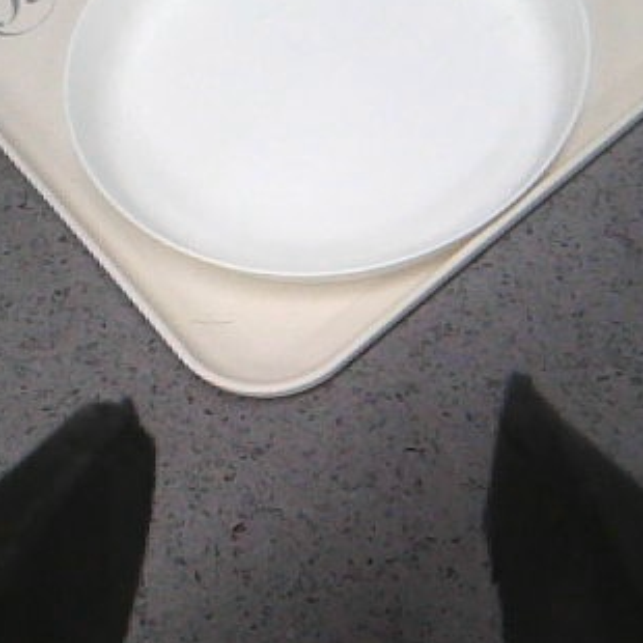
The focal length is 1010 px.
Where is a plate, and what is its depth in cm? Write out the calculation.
Pixel: (324, 63)
Endpoints: (64, 94), (587, 50)
Span in the image = sqrt((587 - 64)^2 + (94 - 50)^2) = 525 px
True span ≈ 18.2 cm
Distance = focal length * true span / span in the image = 1010 * 18.2 / 525 = 35.0 cm
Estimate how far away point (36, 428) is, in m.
0.318
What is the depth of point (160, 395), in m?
0.318
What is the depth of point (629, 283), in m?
0.319
